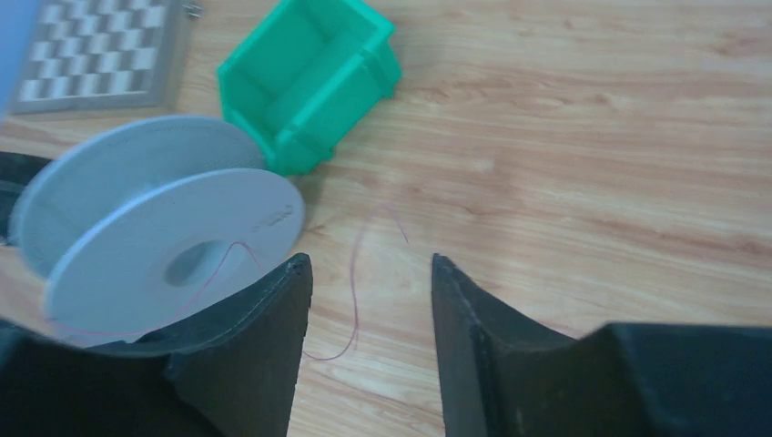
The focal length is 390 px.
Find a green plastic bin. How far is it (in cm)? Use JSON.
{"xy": [312, 70], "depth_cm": 44.3}
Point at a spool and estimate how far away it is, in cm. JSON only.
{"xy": [135, 211], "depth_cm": 23.2}
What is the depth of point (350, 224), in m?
0.394
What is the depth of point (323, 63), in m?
0.440
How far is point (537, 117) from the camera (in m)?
0.358
